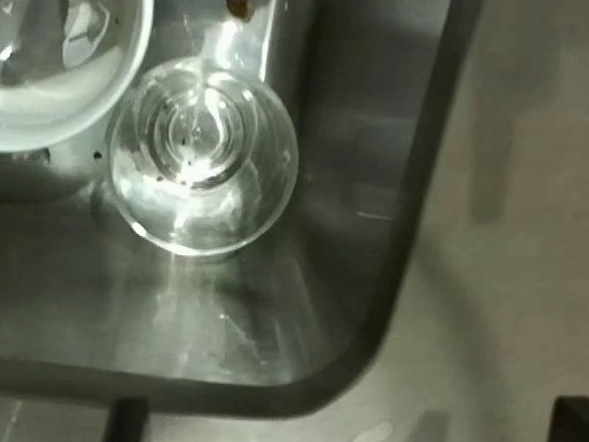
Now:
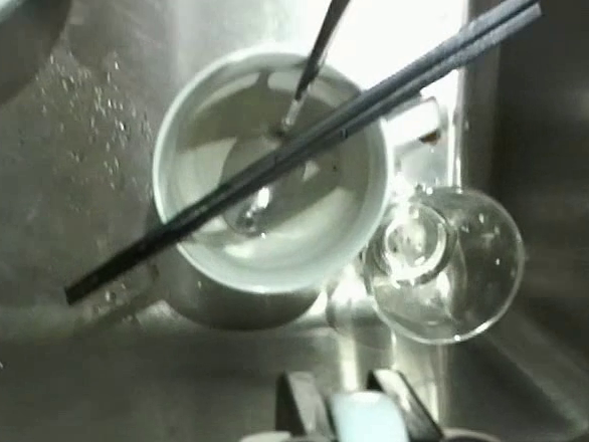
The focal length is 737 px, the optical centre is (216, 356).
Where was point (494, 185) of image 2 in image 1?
[300, 82]
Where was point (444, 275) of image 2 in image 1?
[231, 183]
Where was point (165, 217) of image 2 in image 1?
out of view
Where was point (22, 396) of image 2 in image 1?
out of view
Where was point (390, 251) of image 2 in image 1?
[177, 143]
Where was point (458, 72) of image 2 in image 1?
out of view
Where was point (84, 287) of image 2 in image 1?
out of view
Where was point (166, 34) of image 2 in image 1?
out of view
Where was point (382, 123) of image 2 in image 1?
out of view
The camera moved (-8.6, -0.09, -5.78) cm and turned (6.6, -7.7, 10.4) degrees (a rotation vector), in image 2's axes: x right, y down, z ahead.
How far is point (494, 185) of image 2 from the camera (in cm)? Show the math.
In image 1: (300, 82)
Lens distortion: small
Without the rotation = (300, 82) rotated by (-6.6, 7.7, -10.4) degrees = (354, 151)
Disparity in x = 354 - 494 = -140 px
Pixels from centre = 354 - 216 = 138 px
Depth = (focal length * move right - pixels from centre * move ahead) / disparity = (737 * (-8.6) - 138 * (-5.78)) / (-140) = (-6338.2 - (-797.64)) / (-140) = -5540.56 / (-140) = 39.6 cm
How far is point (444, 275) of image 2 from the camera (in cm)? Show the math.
In image 1: (231, 183)
Lens distortion: small
Without the rotation = (231, 183) rotated by (-6.6, 7.7, -10.4) degrees = (306, 260)
Disparity in x = 306 - 444 = -138 px
Pixels from centre = 306 - 216 = 90 px
Depth = (focal length * move right - pixels from centre * move ahead) / disparity = (737 * (-8.6) - 90 * (-5.78)) / (-138) = (-6338.2 - (-520.2)) / (-138) = -5818 / (-138) = 42.2 cm
